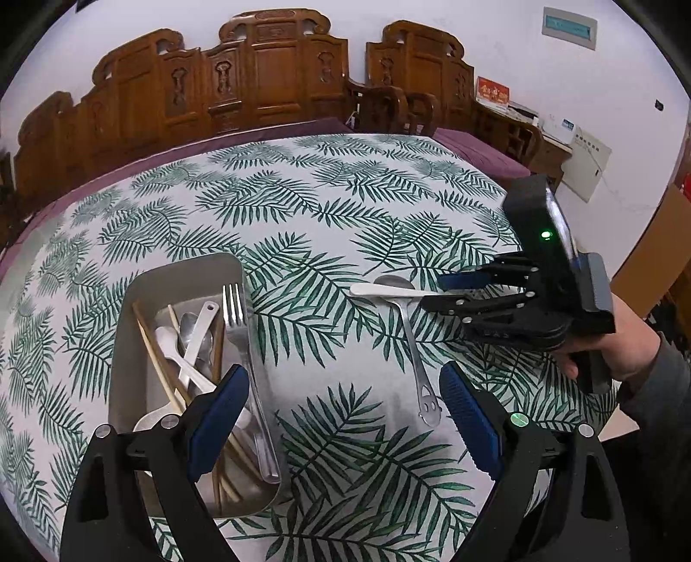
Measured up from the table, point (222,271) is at 1.4 inches.
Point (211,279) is 1.1 inches above the table.
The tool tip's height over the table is 3.4 inches.
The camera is 8.2 inches above the table.
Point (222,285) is 0.8 inches above the table.
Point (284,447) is 0.0 inches above the table.
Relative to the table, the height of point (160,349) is 1.1 inches.
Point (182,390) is 0.9 inches above the table.
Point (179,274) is 1.6 inches above the table.
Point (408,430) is 0.0 inches above the table.
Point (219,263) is 1.8 inches above the table.
